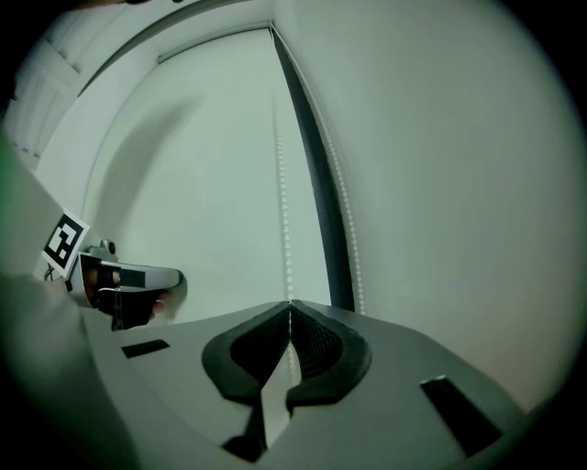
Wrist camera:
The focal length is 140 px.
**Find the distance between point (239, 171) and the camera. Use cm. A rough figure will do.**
21 cm

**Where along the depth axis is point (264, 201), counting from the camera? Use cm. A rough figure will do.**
19 cm

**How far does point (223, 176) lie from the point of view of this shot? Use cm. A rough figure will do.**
21 cm

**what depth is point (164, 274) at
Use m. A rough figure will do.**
0.13 m

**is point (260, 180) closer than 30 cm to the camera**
yes

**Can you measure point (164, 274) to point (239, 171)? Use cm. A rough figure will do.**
18 cm

